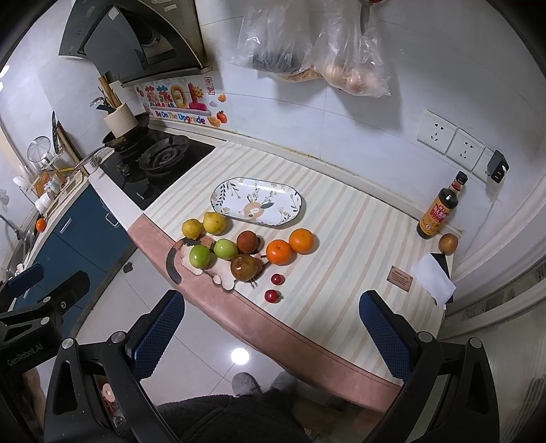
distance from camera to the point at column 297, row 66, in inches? 15.2 inches.
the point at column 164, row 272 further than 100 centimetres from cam No.
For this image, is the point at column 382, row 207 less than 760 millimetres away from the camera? Yes.
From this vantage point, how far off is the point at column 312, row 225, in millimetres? 585 millimetres.
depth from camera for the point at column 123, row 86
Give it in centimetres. 78.4 centimetres.
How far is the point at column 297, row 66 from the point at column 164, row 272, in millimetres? 645 millimetres.
